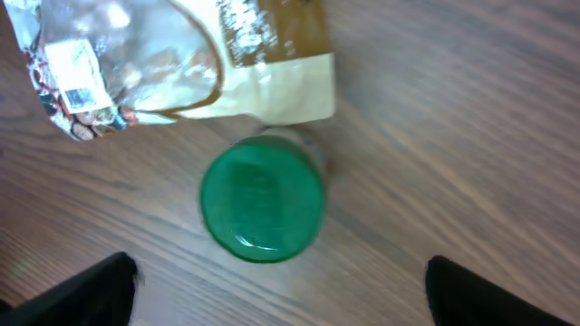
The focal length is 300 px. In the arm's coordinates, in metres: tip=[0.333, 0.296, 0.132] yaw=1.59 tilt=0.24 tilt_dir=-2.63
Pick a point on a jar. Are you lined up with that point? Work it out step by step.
Jar: pixel (263, 210)
Where the gripper would land: (300, 209)
Error right in the image ≈ -0.019 m
Error up in the image ≈ -0.002 m
Image right, in the arm's axes = (cos(yaw), sin(yaw)) = (cos(1.59), sin(1.59)) = (-0.019, 1.000)
Image up, in the arm's axes = (-sin(yaw), cos(yaw)) = (-1.000, -0.019)
Move = error right · image right + error up · image up = -0.019 · (-0.019, 1.000) + (-0.002) · (-1.000, -0.019) = (0.002, -0.019) m
Target = tip + move = (0.333, 0.296) + (0.002, -0.019) = (0.335, 0.277) m
Length of the move = √(0.002² + (-0.019)²) = 0.019 m
Lined up (within 0.02 m)? 0.019 < 0.02, so yes
